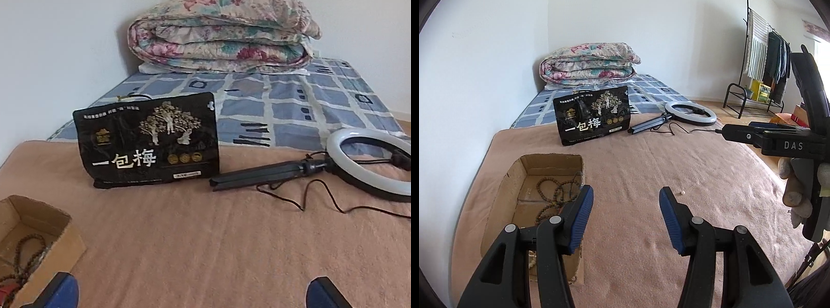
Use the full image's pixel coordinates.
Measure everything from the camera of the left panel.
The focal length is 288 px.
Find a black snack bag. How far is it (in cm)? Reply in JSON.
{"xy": [153, 149], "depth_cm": 47.1}
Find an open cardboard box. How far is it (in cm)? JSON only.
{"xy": [69, 237], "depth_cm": 34.6}
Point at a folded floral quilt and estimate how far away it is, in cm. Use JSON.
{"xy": [225, 32], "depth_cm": 95.3}
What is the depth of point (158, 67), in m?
1.088
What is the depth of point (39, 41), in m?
0.648
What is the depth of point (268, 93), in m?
0.849
